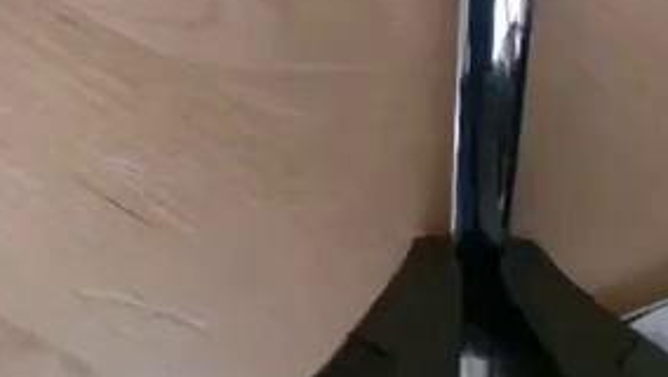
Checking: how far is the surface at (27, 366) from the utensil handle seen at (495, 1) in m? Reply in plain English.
Around 0.083 m, point to point.

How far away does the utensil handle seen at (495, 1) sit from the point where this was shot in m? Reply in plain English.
Somewhere near 0.089 m.

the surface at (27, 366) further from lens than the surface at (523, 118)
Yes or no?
yes

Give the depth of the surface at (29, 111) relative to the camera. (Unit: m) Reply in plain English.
Close to 0.102 m.

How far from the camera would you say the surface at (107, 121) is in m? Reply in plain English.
Approximately 0.102 m.

